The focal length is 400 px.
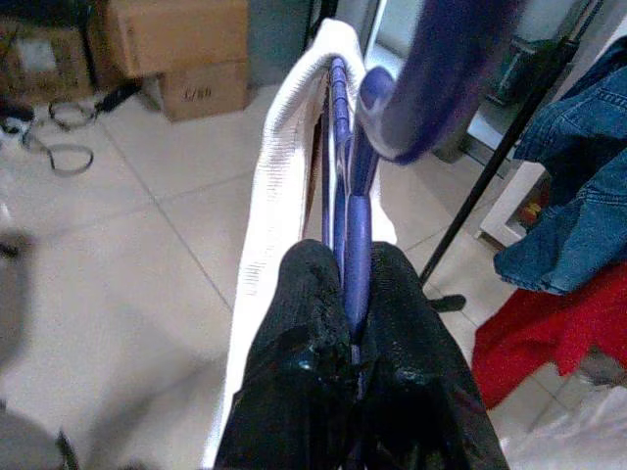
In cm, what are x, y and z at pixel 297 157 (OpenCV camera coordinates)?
(-0.6, -3.0, 15.7)

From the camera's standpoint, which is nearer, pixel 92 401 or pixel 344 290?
pixel 344 290

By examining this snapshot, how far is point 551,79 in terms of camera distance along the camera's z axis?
25.47 inches

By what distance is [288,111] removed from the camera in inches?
6.00

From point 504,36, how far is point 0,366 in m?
1.105

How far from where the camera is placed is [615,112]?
415 mm

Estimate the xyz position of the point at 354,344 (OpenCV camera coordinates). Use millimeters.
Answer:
(8, 20, 70)

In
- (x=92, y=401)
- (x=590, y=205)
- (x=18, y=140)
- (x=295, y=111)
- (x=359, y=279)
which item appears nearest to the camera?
(x=359, y=279)

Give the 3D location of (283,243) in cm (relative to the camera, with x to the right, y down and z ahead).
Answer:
(-1.1, 0.5, 15.4)

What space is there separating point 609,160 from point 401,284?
0.472 m

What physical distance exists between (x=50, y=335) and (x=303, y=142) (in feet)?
3.271

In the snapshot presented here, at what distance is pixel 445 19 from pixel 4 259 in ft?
4.170

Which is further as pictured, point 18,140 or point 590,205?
point 18,140

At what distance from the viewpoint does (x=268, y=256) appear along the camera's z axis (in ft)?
0.509

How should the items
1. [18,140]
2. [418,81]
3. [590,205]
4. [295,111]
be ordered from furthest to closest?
[18,140] → [590,205] → [295,111] → [418,81]

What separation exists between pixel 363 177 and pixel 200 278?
104.4 cm

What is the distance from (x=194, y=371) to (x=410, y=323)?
923mm

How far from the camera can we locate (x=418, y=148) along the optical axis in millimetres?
61

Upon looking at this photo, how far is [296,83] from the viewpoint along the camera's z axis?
15.0 centimetres

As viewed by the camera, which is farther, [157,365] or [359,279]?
[157,365]

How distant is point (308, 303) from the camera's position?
67 mm

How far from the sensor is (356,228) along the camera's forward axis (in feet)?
0.264

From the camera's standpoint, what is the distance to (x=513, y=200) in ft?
3.986
